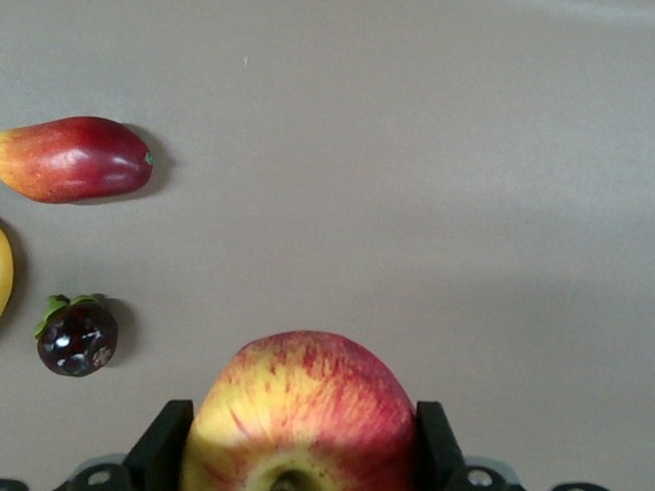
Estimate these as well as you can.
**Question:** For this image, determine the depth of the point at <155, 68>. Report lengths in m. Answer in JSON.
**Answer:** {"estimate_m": 0.427}

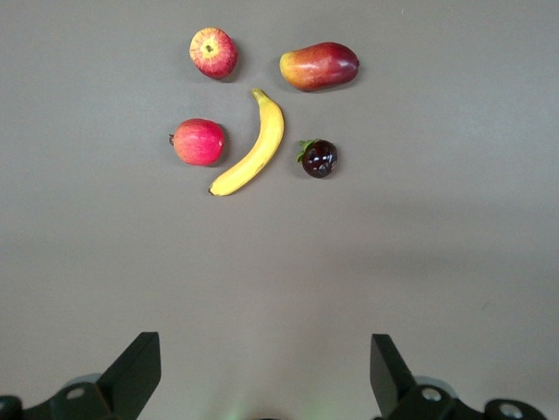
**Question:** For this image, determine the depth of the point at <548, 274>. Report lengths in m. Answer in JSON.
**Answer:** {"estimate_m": 0.618}

